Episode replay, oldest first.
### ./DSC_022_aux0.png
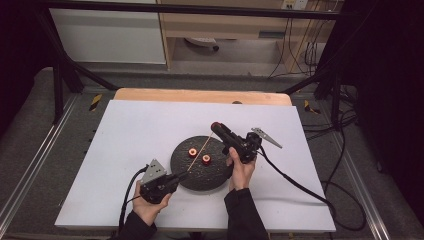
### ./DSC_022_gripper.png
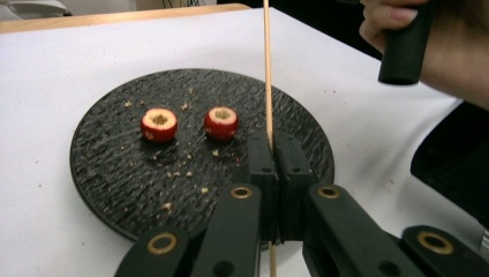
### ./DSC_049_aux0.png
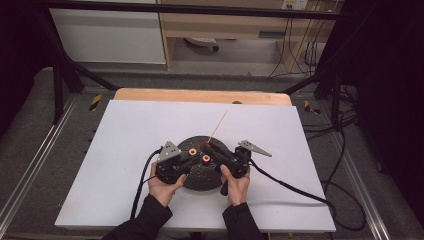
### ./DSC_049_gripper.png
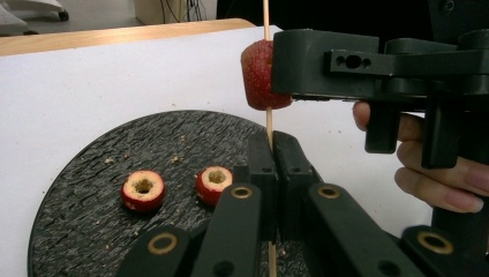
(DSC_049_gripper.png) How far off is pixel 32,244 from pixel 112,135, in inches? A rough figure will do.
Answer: 4
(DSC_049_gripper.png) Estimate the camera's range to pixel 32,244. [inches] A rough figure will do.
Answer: 6
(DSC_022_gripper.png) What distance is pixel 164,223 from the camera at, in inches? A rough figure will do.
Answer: 6
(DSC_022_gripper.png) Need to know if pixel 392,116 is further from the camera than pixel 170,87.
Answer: yes
